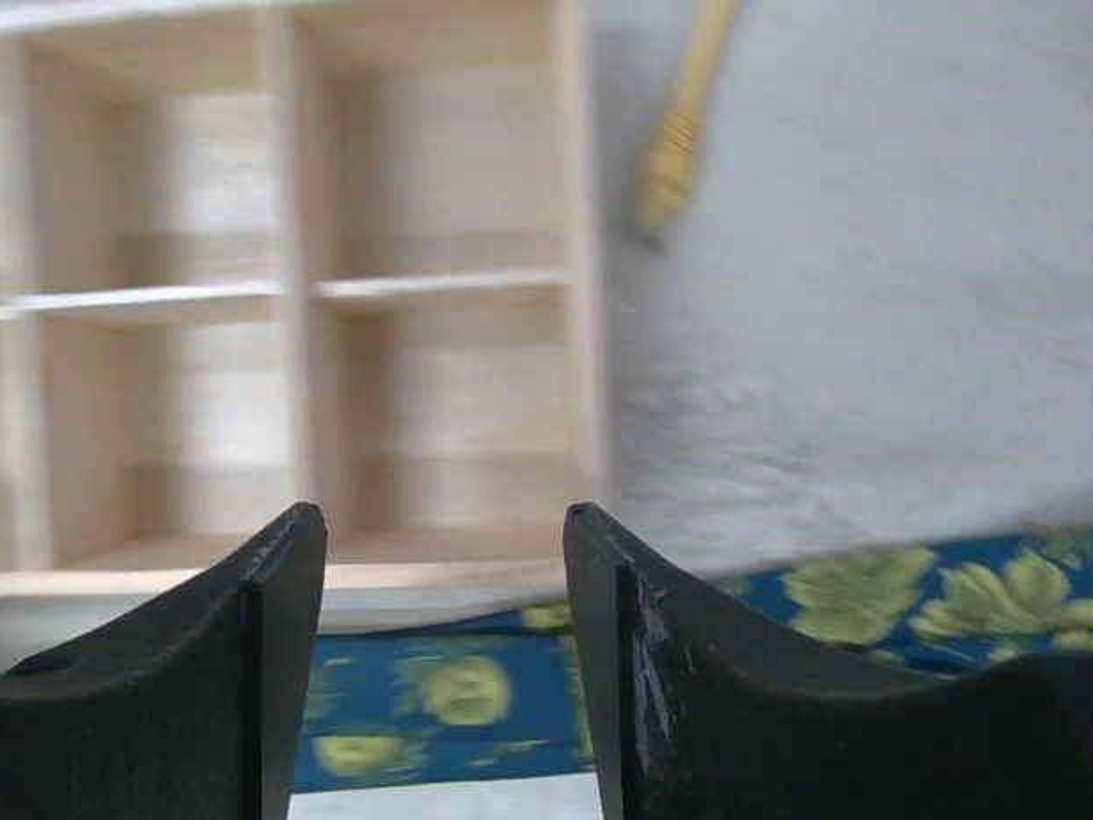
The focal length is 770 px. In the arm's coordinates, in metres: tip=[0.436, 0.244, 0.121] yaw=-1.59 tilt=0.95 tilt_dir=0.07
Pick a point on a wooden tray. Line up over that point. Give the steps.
Wooden tray: pixel (141, 270)
Spot straight below the gripper: (485, 502)
Offset right in the picture ≈ -0.115 m
Offset up in the picture ≈ 0.077 m
Picture right, in the arm's axes = (cos(yaw), sin(yaw)) = (cos(-1.59), sin(-1.59)) = (-0.019, -1.000)
Picture up, in the arm's axes = (-sin(yaw), cos(yaw)) = (1.000, -0.019)
Move = offset right × picture right + offset up × picture up = -0.115 × (-0.019, -1.000) + 0.077 × (1.000, -0.019) = (0.079, 0.114) m
Goal = tip + move = (0.436, 0.244) + (0.079, 0.114) = (0.515, 0.358) m
Distance to move = √(0.079² + 0.114²) = 0.139 m
Lined up before the move (within 0.02 m)? 0.139 ≥ 0.02, so no
